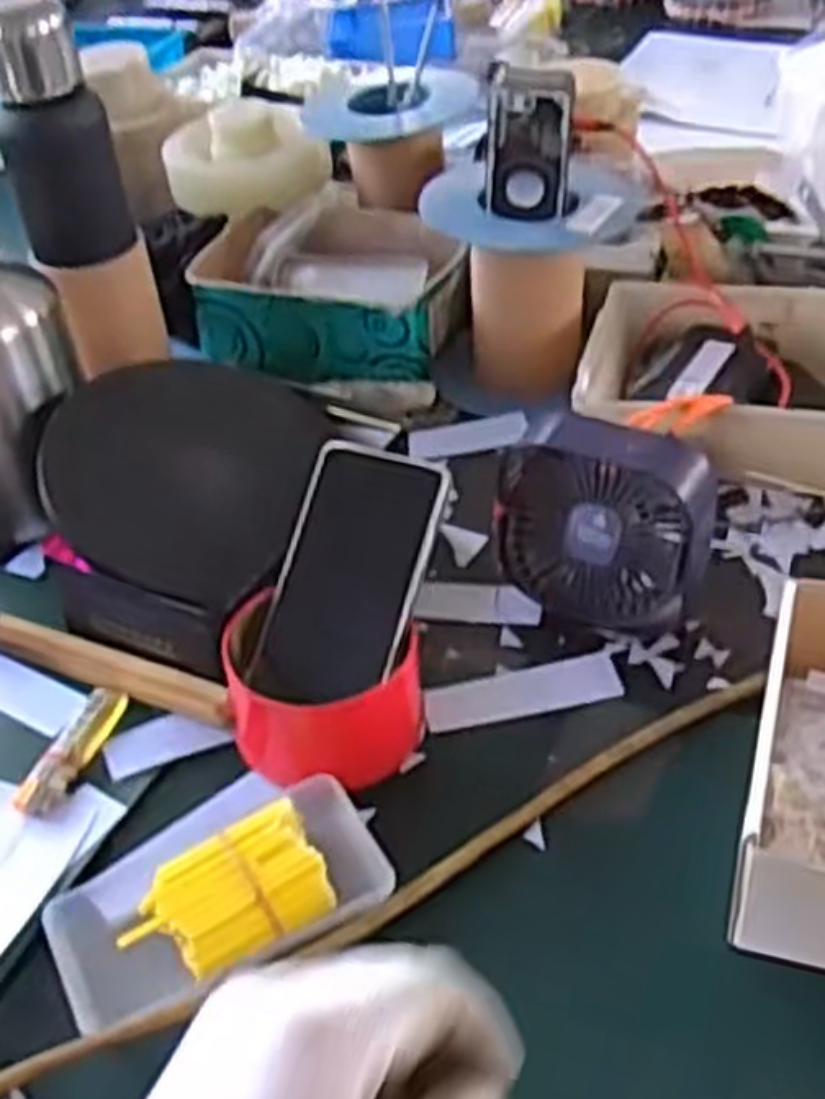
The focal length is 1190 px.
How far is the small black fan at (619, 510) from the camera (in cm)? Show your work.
Endpoints: (599, 419), (600, 631)
Physical size: about 12.3 cm
Apparent size = sqrt((600 - 599)^2 + (631 - 419)^2) = 212 px
Distance = focal length * physical size / apparent size = 1190 * 12.3 / 212 = 69.0 cm
